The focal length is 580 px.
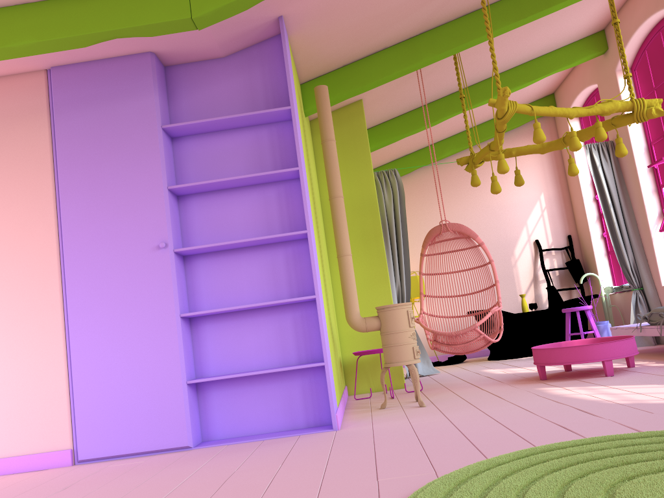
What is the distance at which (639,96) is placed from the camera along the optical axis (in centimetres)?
732

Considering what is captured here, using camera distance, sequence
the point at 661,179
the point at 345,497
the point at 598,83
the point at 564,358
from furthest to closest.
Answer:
the point at 598,83
the point at 661,179
the point at 564,358
the point at 345,497

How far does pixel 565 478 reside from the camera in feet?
6.38

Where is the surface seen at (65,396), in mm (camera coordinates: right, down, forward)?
(-1874, 992, 4048)

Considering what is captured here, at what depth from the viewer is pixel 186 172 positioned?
14.6 ft

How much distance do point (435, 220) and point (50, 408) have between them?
270 inches

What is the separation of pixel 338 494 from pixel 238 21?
3343mm

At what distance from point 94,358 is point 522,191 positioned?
7.55 meters

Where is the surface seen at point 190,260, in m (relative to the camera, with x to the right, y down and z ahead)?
(-1.07, 0.04, 4.37)

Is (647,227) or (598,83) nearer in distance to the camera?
(647,227)

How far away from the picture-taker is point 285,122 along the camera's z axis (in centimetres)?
448

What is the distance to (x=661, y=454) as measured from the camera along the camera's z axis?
2.07 metres

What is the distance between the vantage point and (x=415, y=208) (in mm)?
9618

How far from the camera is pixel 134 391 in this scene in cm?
401

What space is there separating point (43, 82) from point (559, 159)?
26.1ft

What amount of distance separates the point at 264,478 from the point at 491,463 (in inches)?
44.1

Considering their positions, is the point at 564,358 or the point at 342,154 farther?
the point at 342,154

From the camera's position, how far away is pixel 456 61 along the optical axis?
615cm

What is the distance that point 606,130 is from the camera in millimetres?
5185

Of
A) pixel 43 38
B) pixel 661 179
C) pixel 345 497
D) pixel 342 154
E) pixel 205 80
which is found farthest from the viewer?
pixel 661 179

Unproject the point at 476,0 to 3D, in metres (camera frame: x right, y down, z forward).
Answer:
(1.35, -2.38, 5.37)

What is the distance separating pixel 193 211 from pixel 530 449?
2993 mm

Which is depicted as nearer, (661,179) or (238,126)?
(238,126)
